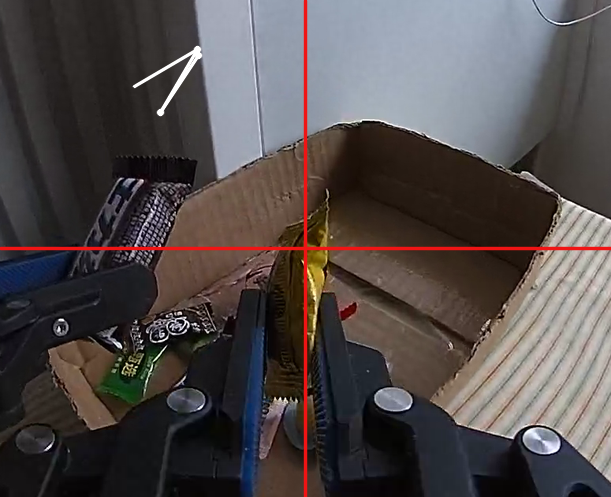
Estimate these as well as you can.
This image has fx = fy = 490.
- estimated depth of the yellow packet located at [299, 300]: 106 millimetres
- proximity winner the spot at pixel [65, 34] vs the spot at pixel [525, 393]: the spot at pixel [525, 393]
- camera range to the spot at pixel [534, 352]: 249 millimetres
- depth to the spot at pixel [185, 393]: 82 millimetres
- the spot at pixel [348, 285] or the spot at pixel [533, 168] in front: the spot at pixel [348, 285]
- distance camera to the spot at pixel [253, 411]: 79 millimetres
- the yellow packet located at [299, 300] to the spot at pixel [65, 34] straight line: 296 millimetres
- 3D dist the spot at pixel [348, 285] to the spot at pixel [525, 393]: 122 millimetres
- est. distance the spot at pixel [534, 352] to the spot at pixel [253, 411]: 220 millimetres
